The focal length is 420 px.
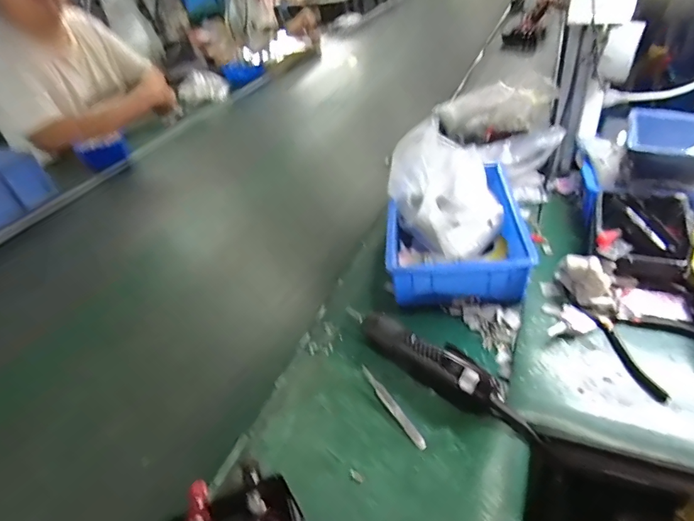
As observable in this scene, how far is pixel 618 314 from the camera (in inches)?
20.29

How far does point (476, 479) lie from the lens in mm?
412

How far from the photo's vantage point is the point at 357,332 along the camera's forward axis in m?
0.590

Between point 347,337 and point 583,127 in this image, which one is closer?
point 347,337

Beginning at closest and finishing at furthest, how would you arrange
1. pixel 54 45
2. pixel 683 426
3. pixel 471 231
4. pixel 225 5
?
pixel 683 426
pixel 471 231
pixel 54 45
pixel 225 5

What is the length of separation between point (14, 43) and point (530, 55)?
5.302 ft

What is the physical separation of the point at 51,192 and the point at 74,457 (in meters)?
0.615

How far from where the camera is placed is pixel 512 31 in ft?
4.922

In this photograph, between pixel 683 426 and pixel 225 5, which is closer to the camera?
pixel 683 426

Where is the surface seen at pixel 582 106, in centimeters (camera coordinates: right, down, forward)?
(39.7, -25.8, 66.5)

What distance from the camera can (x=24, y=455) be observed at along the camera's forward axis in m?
0.935

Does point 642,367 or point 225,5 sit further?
point 225,5

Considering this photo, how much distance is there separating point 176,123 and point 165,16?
2.625ft

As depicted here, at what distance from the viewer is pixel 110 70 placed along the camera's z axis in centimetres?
151.6

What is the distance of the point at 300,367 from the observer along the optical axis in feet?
1.848

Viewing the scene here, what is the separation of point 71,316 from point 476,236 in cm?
104.5

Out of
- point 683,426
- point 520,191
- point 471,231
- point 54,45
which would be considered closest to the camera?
point 683,426

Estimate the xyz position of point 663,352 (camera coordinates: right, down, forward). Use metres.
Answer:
(0.383, 0.111, 0.469)

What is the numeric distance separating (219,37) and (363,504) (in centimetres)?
212.4

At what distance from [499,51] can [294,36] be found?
0.952 metres

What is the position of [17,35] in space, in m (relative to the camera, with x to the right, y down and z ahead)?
(-0.912, -0.629, 1.269)

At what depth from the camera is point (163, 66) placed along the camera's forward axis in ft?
5.755

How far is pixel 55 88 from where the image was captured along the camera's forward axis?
1.354 m
